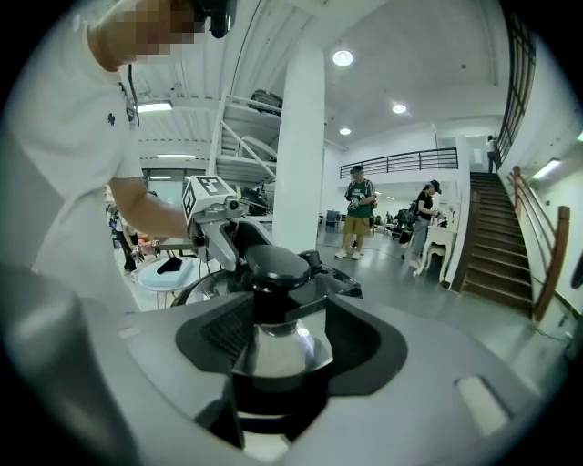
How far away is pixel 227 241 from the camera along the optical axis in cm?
19.6

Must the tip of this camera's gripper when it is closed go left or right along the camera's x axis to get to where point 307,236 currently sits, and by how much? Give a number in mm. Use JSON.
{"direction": "right", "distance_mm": 109}

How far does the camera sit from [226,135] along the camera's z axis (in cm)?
121.4

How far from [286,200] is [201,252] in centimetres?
65.0

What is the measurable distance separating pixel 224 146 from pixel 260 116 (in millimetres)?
805

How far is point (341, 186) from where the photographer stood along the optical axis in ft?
24.661

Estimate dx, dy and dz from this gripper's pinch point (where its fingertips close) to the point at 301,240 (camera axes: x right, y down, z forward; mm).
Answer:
(71, 34, 816)

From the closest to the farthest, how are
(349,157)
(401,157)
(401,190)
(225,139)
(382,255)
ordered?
(225,139)
(382,255)
(401,157)
(401,190)
(349,157)

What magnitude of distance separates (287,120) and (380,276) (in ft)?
7.562

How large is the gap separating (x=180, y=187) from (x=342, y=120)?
24.096 ft

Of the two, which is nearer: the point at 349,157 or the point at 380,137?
the point at 380,137

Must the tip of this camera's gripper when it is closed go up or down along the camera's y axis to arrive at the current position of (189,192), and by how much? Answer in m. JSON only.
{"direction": "up", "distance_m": 0.117}

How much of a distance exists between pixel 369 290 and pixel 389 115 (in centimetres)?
660.1

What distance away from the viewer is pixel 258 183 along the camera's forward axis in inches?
73.67

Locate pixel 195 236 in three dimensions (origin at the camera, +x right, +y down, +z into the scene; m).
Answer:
(-0.166, 0.014, 0.208)

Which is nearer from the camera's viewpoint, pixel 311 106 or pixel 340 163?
pixel 311 106

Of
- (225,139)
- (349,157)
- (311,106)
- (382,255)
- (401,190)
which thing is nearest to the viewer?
(311,106)

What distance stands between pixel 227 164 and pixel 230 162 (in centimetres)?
6.9

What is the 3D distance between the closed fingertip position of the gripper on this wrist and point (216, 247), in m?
0.132

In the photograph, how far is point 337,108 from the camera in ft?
14.204

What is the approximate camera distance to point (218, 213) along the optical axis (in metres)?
0.228

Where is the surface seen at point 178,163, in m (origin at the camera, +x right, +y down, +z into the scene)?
(-4.180, -2.361, 3.910)

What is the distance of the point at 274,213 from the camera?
38.24 inches

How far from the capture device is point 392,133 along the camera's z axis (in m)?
4.732

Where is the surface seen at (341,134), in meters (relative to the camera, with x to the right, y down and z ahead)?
(2.480, -4.782, 6.033)

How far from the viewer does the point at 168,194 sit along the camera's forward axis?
4.201m
